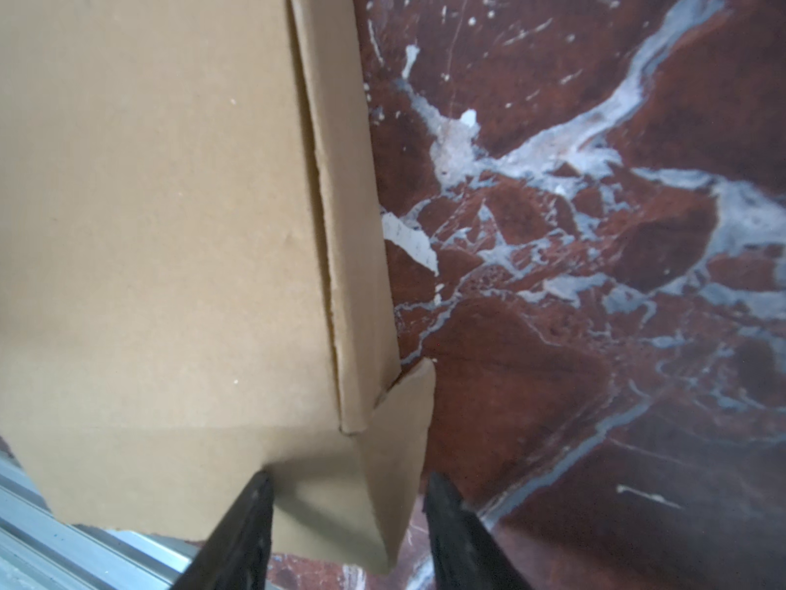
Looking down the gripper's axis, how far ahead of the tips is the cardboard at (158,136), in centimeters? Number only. 3.9
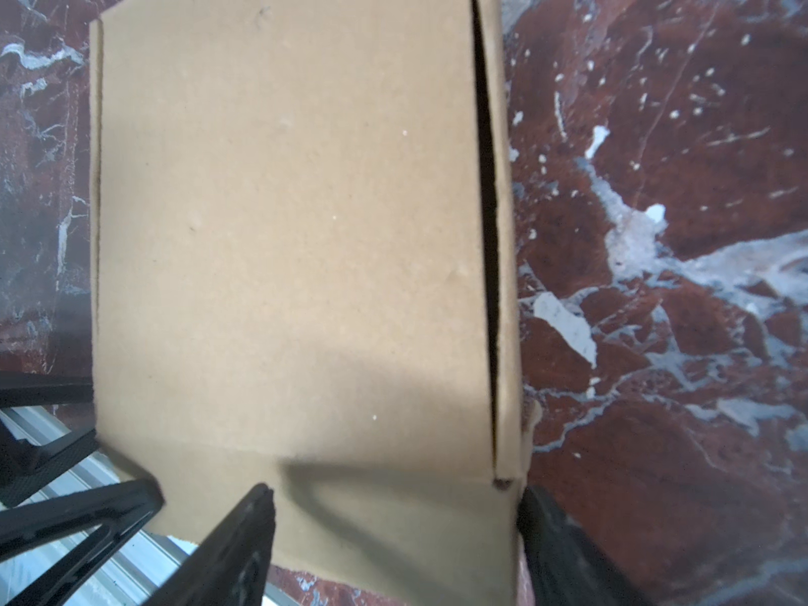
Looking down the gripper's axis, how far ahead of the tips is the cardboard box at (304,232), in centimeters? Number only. 3.3
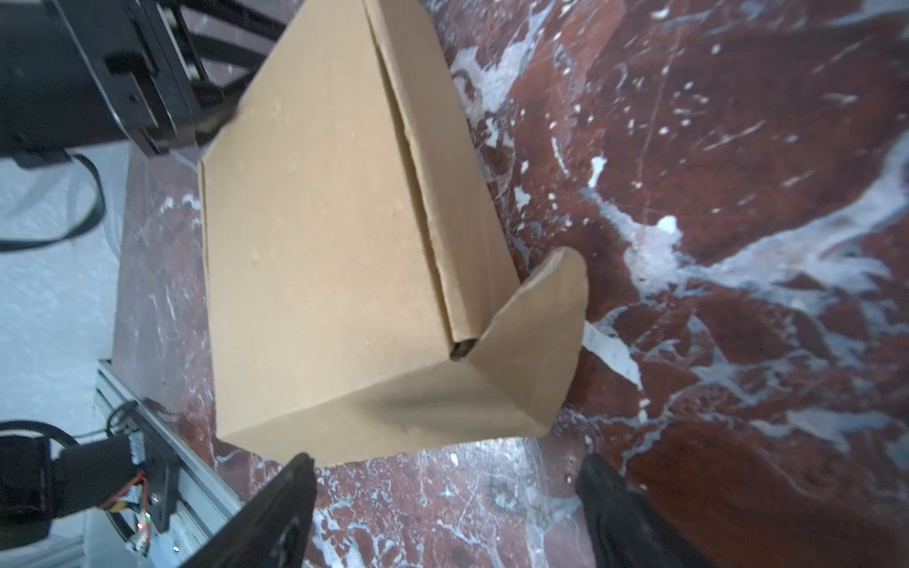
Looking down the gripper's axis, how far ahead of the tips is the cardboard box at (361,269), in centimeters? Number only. 3.6
